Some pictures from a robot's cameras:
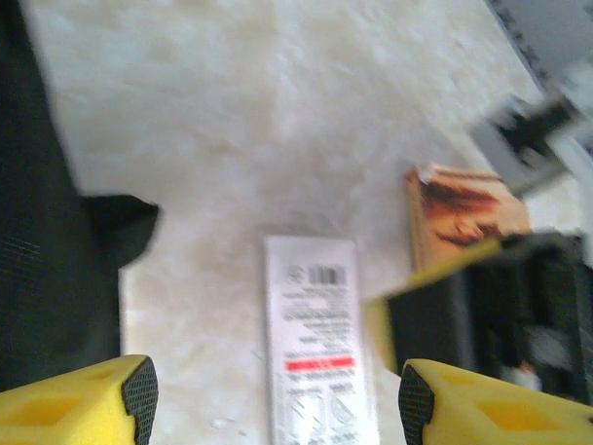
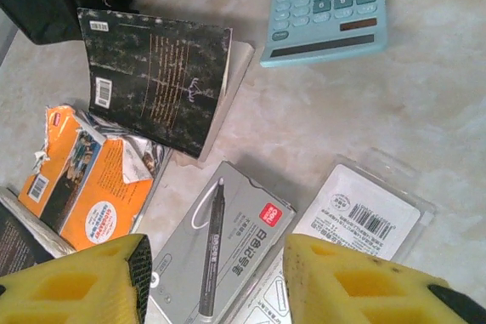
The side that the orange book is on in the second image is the left.
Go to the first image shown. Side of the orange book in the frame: right.
